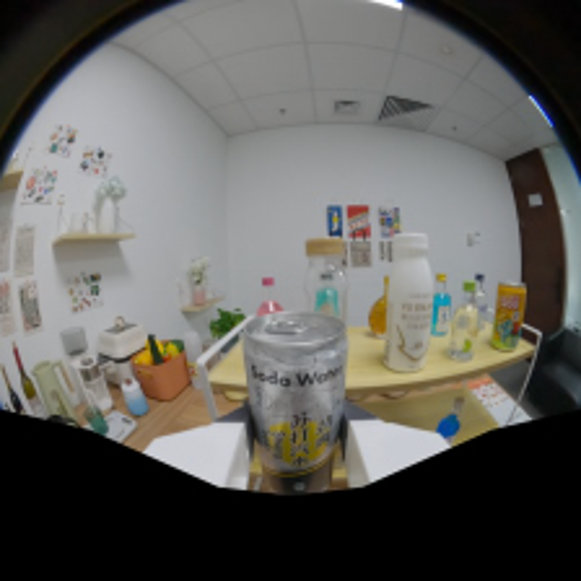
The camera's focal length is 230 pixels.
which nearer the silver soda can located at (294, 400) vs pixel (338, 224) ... the silver soda can located at (294, 400)
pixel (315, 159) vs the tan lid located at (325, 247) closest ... the tan lid located at (325, 247)
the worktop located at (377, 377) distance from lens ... 0.2 m
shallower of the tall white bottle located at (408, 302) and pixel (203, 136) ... the tall white bottle located at (408, 302)
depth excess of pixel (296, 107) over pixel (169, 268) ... 0.3 m
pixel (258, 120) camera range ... 1.7 m
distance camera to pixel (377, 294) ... 2.0 m
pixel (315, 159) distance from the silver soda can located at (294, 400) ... 2.2 m
